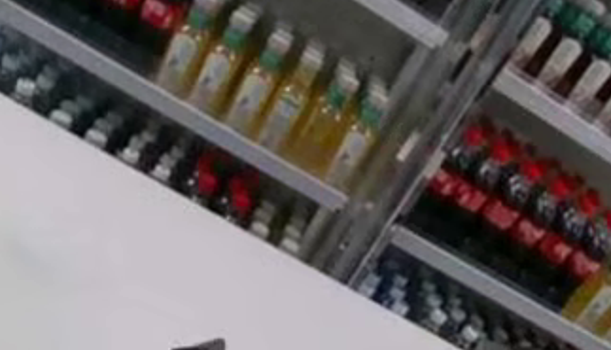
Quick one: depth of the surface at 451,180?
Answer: 47.9 in
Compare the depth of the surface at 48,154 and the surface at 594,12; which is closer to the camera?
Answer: the surface at 48,154
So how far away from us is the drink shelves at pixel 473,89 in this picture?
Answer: 41.5 in
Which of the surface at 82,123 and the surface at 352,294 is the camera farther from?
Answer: the surface at 82,123
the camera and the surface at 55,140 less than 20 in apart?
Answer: no
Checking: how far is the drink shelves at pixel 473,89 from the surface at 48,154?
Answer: 28.2 in
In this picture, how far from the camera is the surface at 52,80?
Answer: 50.6 in
